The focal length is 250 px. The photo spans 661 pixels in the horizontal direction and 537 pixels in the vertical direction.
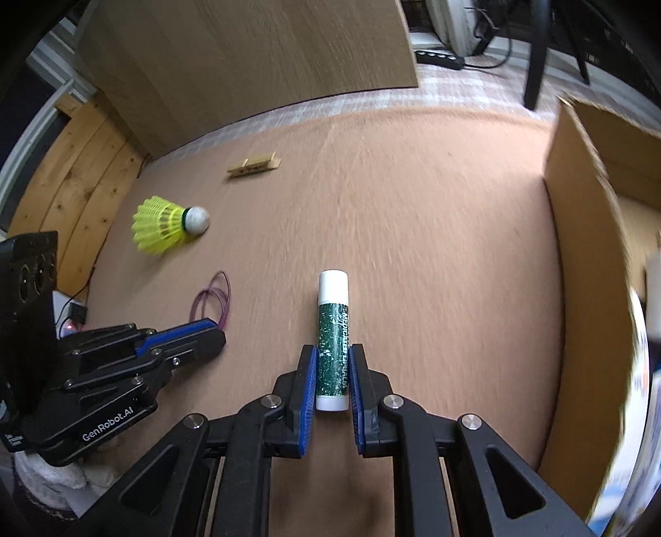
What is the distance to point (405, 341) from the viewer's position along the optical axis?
0.122 metres

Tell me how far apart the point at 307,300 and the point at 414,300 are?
62mm

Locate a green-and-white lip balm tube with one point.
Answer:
(333, 331)

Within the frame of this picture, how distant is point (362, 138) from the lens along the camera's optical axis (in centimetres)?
18.2

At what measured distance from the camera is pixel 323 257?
0.515 feet

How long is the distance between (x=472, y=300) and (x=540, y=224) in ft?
0.223

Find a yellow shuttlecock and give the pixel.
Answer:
(167, 227)

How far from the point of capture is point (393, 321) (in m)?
0.128

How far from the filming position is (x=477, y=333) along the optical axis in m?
0.109

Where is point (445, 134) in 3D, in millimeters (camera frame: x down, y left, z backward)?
(-115, -86, -154)

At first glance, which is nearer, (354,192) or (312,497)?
(312,497)

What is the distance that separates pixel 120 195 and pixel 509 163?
71.4 centimetres

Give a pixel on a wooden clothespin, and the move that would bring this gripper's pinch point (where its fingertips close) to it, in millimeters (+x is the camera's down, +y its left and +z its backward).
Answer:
(254, 165), offset (-147, 72, -79)

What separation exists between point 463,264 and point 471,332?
36 mm

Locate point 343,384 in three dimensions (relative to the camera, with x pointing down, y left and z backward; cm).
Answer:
(4.5, -0.5, -11.0)

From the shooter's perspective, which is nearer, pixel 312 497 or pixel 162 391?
pixel 312 497

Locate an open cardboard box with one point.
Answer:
(587, 256)

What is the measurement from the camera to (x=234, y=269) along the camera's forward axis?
18.5cm

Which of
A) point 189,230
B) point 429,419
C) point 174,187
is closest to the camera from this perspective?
point 429,419

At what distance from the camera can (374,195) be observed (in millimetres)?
158

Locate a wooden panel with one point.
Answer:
(248, 62)

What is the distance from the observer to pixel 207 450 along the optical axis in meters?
0.062
